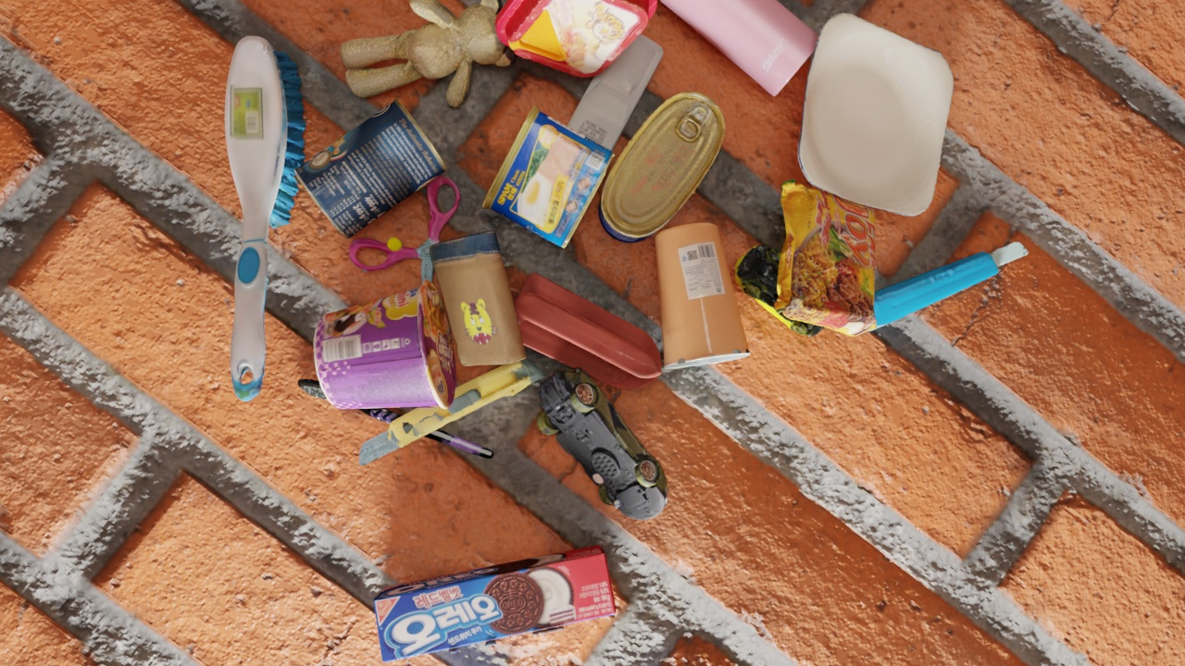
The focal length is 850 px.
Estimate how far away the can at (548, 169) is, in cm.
76.2
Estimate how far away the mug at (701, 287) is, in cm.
76.8
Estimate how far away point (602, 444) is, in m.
0.741
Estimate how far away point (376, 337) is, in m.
0.683
